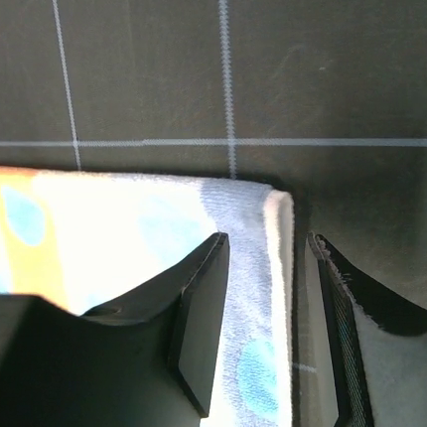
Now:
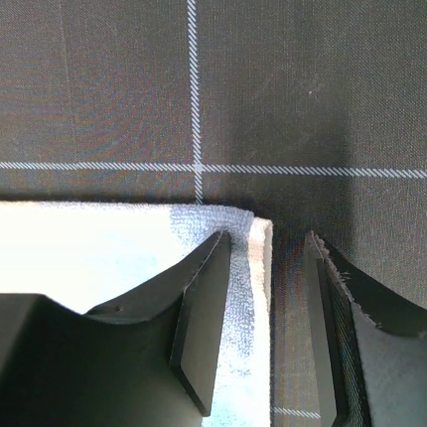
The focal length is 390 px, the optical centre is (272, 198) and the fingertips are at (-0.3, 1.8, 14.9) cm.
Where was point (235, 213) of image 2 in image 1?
[253, 187]
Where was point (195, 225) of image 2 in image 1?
[219, 199]
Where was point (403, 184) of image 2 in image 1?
[413, 152]
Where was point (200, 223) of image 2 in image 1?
[223, 197]
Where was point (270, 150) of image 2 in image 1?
[290, 124]
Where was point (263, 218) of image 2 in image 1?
[280, 191]
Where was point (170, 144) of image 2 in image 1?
[209, 122]
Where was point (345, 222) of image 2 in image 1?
[358, 191]
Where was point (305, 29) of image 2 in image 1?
[315, 10]
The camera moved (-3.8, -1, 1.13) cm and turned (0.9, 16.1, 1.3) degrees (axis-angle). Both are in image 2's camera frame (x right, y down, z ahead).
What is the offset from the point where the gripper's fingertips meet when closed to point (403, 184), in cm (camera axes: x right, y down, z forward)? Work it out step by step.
In image 1: (413, 152)
Lens distortion: small
With the camera's turn undone = (413, 152) rotated by (-0.9, -16.1, -1.3) degrees = (297, 159)
Shift in x = 297 - 403 = -106 px
Pixels from centre = 297 - 272 = 25 px
Depth = (focal length · move right - pixels from centre · move ahead) / shift = (390 · (-3.8) - 25 · 1.13) / (-106) = (-1482 - 28.25) / (-106) = -1510.25 / (-106) = 14.2 cm
Right of the camera = (x - centre x) · depth / focal length = (403 - 272) · 14.2 / 390 = 4.8 cm
Down from the camera = (y - centre y) · depth / focal length = (184 - 198) · 14.2 / 390 = -0.5 cm
Offset = (right, down, depth) - fingertips = (4.8, -0.5, 14.2) - (-0.3, 1.8, 14.9) = (5.1, -2.3, -0.7) cm
Between the fingers? no
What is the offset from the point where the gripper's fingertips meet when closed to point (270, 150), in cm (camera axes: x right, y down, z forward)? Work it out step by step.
In image 1: (290, 124)
Lens distortion: small
With the camera's turn undone = (290, 124) rotated by (-0.9, -16.1, -1.3) degrees = (177, 129)
Shift in x = 177 - 270 = -93 px
Pixels from centre = 177 - 272 = -95 px
Depth = (focal length · move right - pixels from centre · move ahead) / shift = (390 · (-3.8) - (-95) · 1.13) / (-93) = (-1482 - (-107.35)) / (-93) = -1374.65 / (-93) = 14.8 cm
Right of the camera = (x - centre x) · depth / focal length = (270 - 272) · 14.8 / 390 = -0.1 cm
Down from the camera = (y - centre y) · depth / focal length = (150 - 198) · 14.8 / 390 = -1.8 cm
Offset = (right, down, depth) - fingertips = (-0.1, -1.8, 14.8) - (-0.3, 1.8, 14.9) = (0.2, -3.6, -0.1) cm
Between the fingers? no
